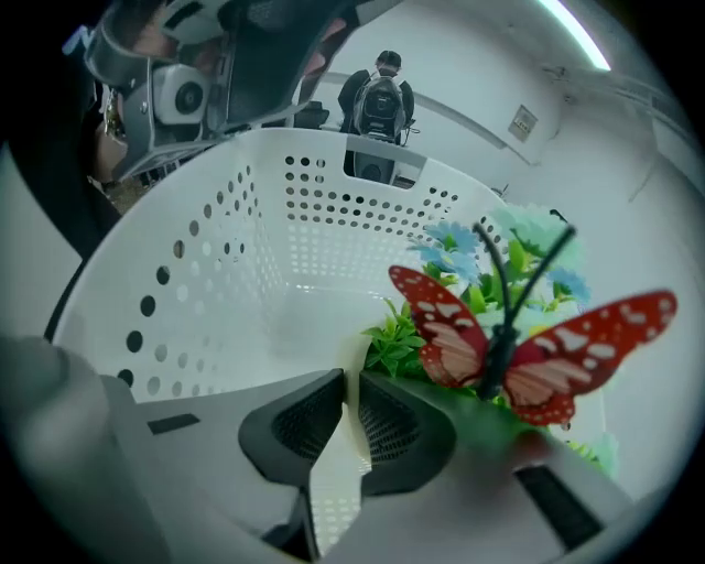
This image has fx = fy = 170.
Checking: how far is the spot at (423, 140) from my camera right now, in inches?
~81.0 inches
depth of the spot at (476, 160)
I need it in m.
~2.096 meters
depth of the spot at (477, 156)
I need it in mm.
~2045 millimeters
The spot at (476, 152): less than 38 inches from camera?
No
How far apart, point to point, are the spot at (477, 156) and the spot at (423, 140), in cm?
~102.6 centimeters
